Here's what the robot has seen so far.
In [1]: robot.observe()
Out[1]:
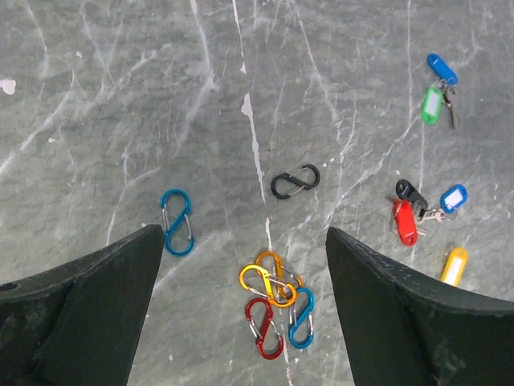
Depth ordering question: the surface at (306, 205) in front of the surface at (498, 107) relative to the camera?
Yes

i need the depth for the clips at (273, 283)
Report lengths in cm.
26.7 centimetres

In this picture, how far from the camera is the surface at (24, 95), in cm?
21.9 centimetres

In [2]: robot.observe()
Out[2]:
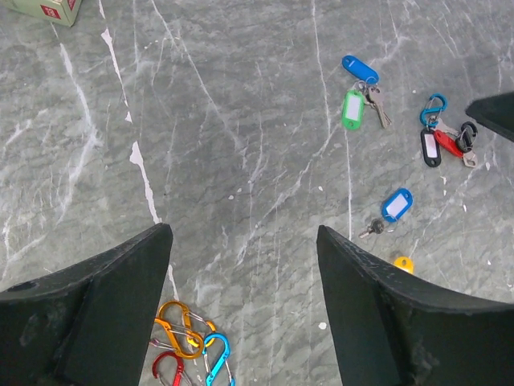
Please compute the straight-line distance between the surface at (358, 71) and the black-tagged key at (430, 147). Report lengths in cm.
12.4 centimetres

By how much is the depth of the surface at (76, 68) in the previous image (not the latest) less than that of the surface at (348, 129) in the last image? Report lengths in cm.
11.3 centimetres

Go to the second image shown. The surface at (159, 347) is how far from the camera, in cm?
24.7 centimetres

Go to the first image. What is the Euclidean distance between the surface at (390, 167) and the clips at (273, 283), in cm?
18.1 centimetres

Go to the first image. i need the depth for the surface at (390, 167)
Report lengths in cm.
33.6 centimetres

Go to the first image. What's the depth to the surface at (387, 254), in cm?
31.8 centimetres

